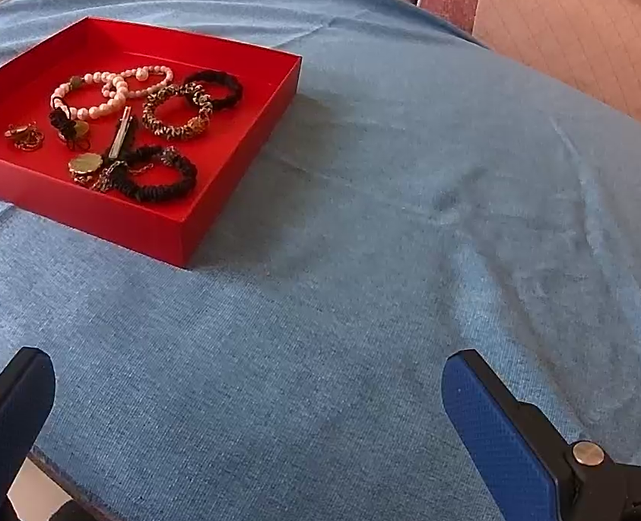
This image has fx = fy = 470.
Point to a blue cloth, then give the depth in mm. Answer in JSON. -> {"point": [372, 263], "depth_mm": 281}
